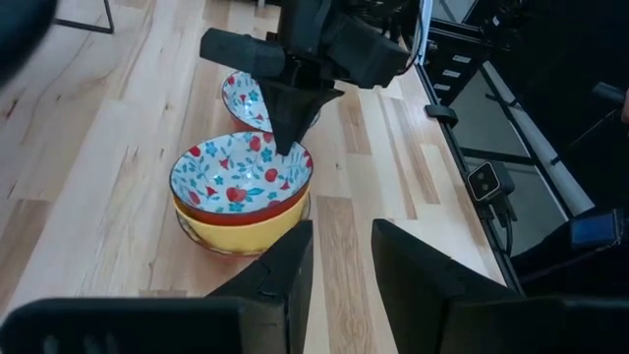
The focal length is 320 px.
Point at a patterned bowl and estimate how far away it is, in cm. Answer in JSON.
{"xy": [239, 183], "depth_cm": 31.2}
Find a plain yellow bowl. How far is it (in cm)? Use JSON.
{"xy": [250, 239], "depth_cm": 24.3}
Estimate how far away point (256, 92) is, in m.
0.43
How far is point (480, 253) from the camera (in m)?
0.40
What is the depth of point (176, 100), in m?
0.42
